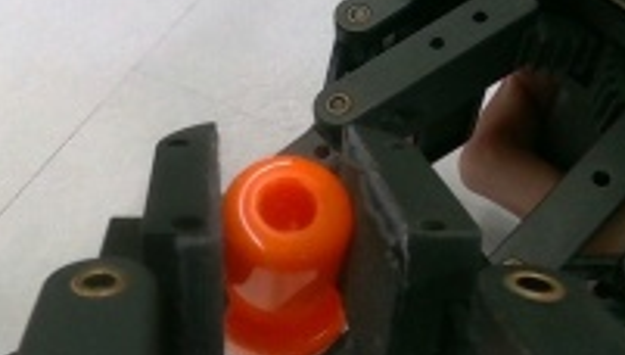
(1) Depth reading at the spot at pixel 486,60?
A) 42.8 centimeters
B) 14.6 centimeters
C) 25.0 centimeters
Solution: B)
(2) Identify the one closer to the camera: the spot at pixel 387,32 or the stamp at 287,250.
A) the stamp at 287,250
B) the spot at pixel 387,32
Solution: A)
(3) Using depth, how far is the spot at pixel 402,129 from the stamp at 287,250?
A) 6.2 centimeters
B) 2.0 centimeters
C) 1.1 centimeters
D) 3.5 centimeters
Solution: A)
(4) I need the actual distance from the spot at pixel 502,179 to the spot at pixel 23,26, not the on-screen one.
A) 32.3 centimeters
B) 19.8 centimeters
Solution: B)
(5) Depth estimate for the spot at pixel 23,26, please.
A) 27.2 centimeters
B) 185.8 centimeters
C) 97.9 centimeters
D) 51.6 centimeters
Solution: A)
